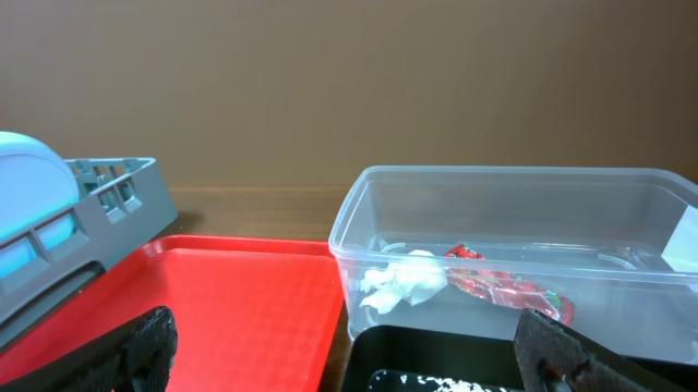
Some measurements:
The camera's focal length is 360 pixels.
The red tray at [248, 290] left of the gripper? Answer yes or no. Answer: Yes
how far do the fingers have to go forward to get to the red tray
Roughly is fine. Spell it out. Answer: Twenty-four centimetres
